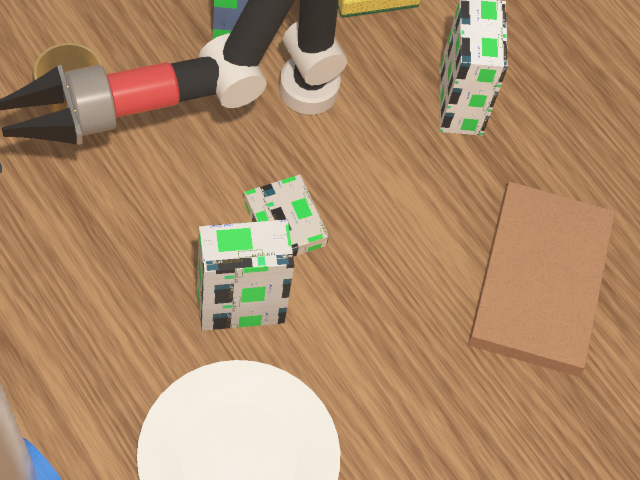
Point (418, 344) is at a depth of 5.5 feet.
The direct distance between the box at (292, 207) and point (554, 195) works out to 1.1 feet.
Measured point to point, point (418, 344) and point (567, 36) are 1.7 feet apart.
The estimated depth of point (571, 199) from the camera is 5.7 feet.
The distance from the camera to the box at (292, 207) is 5.6 feet.
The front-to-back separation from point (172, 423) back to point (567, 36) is 1.0 feet.
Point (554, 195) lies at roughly 5.7 feet from the camera.
